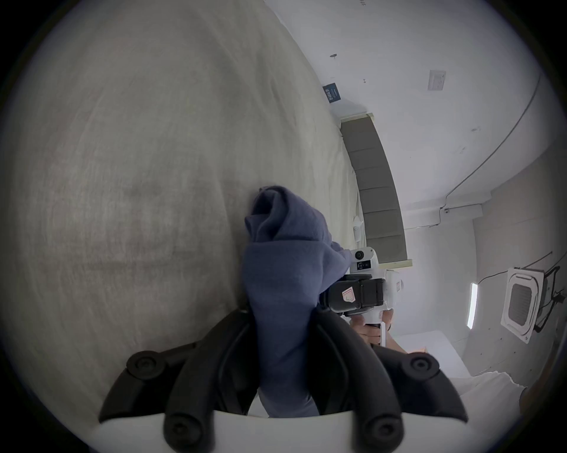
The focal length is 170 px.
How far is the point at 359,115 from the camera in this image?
1.114 m

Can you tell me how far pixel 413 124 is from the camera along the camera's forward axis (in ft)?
3.615

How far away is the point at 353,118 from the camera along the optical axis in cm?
113.5

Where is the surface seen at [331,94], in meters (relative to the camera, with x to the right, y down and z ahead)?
(0.352, -0.987, 0.961)

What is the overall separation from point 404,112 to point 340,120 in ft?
2.054

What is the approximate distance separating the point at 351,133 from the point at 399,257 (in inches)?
38.85

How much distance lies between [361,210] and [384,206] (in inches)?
6.28

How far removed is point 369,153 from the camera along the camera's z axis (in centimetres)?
105.7

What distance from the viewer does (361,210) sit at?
102.4 centimetres

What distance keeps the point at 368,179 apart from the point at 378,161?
0.560ft

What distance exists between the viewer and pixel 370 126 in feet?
3.520

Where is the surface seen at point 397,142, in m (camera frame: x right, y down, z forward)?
(1.257, -0.941, 1.421)

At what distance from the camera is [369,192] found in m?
1.031

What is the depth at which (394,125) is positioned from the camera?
47.31 inches

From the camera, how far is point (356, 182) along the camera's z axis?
1026 millimetres

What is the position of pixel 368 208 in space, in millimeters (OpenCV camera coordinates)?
(566, -128, 1021)
